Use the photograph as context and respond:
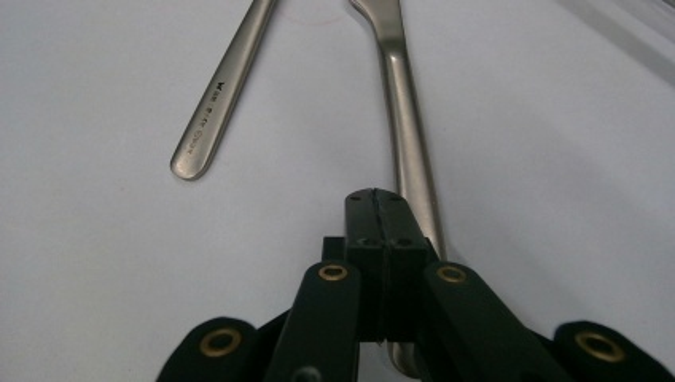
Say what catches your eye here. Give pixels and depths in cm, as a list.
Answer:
- fork (226,88): 13.0 cm
- knife (409,150): 11.6 cm

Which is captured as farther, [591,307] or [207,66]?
[207,66]

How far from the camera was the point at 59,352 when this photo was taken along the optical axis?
4.16 inches

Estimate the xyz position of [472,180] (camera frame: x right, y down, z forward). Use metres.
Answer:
(0.045, -0.004, 0.115)

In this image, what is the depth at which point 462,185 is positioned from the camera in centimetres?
11.4

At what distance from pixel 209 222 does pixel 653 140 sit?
5.97 inches

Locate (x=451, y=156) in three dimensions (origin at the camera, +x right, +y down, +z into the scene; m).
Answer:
(0.039, -0.012, 0.118)

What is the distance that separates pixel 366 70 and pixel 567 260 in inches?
3.65

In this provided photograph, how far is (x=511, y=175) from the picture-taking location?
11.4 cm

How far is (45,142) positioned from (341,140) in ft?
0.366

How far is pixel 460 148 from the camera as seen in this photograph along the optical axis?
0.388 ft

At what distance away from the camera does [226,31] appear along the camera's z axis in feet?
0.459

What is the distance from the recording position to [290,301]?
0.095m

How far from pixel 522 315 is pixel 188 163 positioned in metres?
0.119

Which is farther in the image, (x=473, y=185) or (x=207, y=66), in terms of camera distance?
(x=207, y=66)

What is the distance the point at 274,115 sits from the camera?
127mm

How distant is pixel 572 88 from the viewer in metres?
0.123
